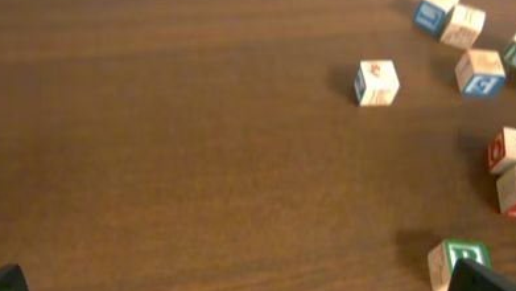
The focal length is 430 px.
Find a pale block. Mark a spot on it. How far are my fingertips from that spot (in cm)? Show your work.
Where the fingertips would meet: pixel (236, 286), depth ≈ 9.5 cm
Pale block: pixel (376, 80), depth ≈ 38.6 cm
Forward = object depth − fingertip depth = 38.6 − 9.5 = 29.1 cm
Right of the fingertips ≈ 12.3 cm
Down from the fingertips ≈ -8.3 cm
Total distance = √(forward² + right² + down²) = √(29.1² + 12.3² + (-8.3)²) = 32.7 cm
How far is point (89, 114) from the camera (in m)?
0.40
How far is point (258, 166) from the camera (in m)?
0.37
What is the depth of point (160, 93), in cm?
41.3
